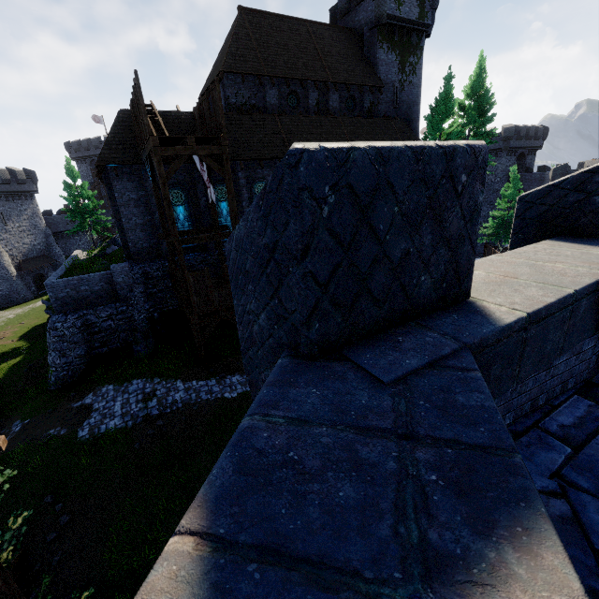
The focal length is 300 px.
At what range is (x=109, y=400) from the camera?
47.0ft

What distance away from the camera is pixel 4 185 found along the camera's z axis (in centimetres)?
3997

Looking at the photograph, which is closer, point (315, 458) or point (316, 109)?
point (315, 458)

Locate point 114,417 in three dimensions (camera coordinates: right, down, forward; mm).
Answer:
(-8231, 5272, 13336)

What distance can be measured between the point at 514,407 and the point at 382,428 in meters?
1.83

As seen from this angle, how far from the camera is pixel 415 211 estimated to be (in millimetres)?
1599

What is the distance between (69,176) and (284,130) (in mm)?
24491

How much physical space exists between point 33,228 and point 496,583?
60.1 m

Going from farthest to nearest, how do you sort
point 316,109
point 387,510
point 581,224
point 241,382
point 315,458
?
1. point 316,109
2. point 241,382
3. point 581,224
4. point 315,458
5. point 387,510

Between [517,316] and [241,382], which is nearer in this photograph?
[517,316]

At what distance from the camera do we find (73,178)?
103 ft

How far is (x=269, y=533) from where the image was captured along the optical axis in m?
0.79

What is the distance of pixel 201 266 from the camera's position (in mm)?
21047

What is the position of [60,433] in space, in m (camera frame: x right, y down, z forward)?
(-10.34, 5.81, 12.95)

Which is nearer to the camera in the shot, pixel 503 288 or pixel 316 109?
pixel 503 288

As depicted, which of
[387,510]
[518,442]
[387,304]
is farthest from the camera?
[518,442]

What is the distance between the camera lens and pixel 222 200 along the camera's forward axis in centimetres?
2123

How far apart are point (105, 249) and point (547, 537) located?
34625 millimetres

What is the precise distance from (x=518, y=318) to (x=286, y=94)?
2833 cm

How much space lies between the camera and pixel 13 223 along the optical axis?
41.4 m

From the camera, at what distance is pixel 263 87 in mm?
23266

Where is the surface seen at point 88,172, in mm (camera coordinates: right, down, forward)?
(-43360, -26055, 61531)

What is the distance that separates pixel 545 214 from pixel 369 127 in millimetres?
26957
